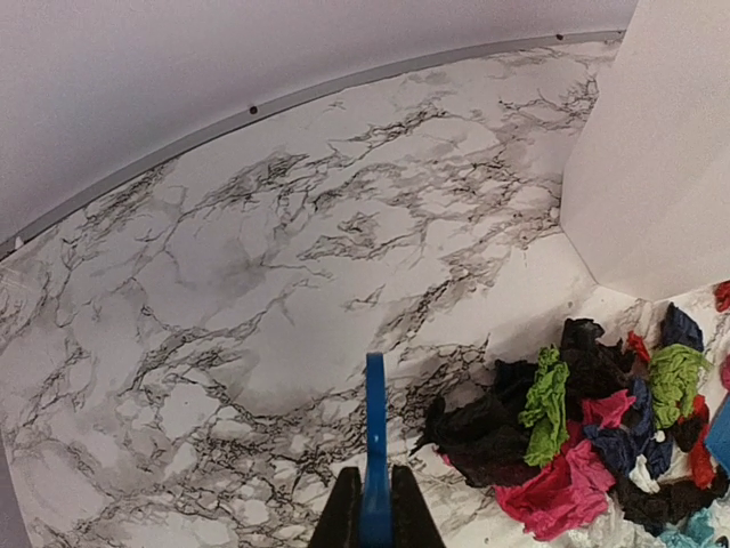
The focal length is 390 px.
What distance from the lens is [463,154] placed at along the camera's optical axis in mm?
335

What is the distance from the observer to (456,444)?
219 mm

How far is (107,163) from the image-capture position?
0.348 m

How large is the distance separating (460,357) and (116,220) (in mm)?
350

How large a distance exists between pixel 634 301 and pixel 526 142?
0.598 feet

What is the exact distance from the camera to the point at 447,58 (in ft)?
1.230

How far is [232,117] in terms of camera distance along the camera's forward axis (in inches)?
14.21

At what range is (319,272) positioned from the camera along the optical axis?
306 mm

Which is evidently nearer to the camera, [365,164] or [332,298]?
[332,298]

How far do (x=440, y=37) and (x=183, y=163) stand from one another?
312 mm

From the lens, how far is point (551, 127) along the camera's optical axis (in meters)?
0.344

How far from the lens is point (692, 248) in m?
0.177

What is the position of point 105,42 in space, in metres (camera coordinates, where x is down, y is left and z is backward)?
(-0.200, 0.223, -0.226)

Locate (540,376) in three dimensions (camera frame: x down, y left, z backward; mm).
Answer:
(65, -115, -242)

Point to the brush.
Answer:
(375, 440)

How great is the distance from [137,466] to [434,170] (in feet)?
1.208

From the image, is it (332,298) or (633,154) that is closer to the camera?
(633,154)

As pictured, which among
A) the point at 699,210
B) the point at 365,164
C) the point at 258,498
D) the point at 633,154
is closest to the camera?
the point at 699,210
